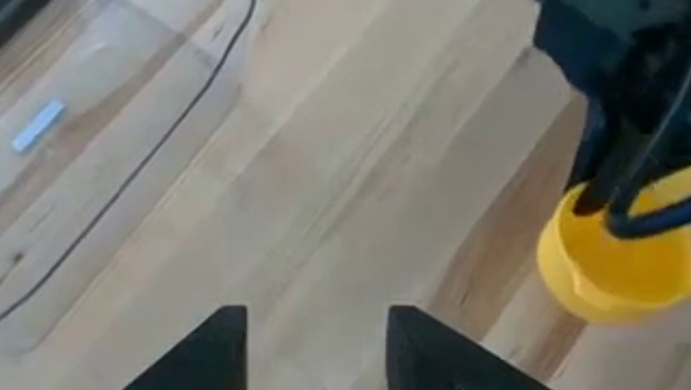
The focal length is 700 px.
Of pixel (332, 239) and pixel (421, 347), the one nearer the lens is pixel (421, 347).
In camera coordinates, pixel (453, 85) has a depth of 18.9 in.
The distance from the camera to pixel (193, 295) comes out to 16.4 in.
Along the camera's viewing axis, pixel (429, 252) is 17.4 in out.
From where the picture was taken, pixel (358, 115) is about 18.3 in away.
The distance from the camera to pixel (213, 53) is 18.4 in.
